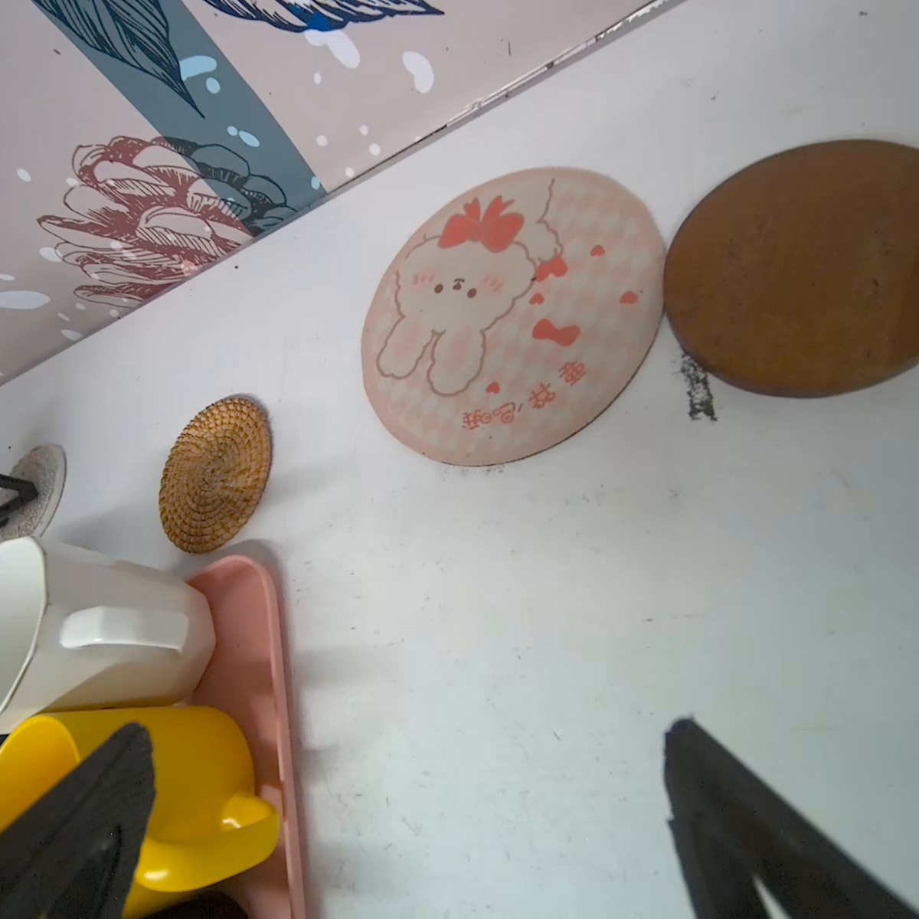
From the lens, the yellow cup is about 227 millimetres away.
To line up with the dark brown disc seen at column 832, row 256, the gripper must shift right.
To line the gripper up with the dark brown disc seen at column 832, row 256 in its own frame, it must move 59 millimetres up.
I can touch the pink cartoon coaster seen at column 515, row 311 with my fingertips by moving 63 millimetres right, 23 millimetres up and 228 millimetres forward.
With respect to the gripper tips, the lateral displacement of the yellow cup is 93 millimetres left.
In the gripper's forward direction, the gap from the tips to the dark brown disc seen at column 832, row 256 measures 159 millimetres.
